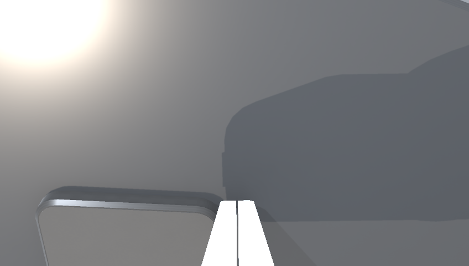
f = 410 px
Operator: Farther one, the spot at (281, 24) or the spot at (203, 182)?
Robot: That would be the spot at (203, 182).
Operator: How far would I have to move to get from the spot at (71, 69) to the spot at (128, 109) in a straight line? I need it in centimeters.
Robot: It's about 2.2 centimeters.
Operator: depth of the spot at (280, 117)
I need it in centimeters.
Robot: Roughly 14.3 centimeters.
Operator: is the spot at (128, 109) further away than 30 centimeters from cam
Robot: no
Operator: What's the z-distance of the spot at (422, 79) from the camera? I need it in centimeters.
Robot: Depth: 13.6 centimeters.
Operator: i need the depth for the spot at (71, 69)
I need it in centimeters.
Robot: About 13.3 centimeters from the camera.
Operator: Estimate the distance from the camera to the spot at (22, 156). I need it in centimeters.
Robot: Maybe 15.0 centimeters.
